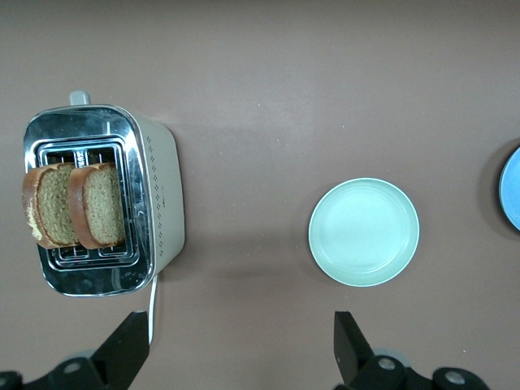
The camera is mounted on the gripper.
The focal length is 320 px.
Assuming grippers parked at each side edge of the image and the closer one picks things up, will the left gripper pick up the toaster?
=> yes
Which direction in the camera image, left or right, would you advise sending the gripper so it ends up farther from the toaster?
=> right
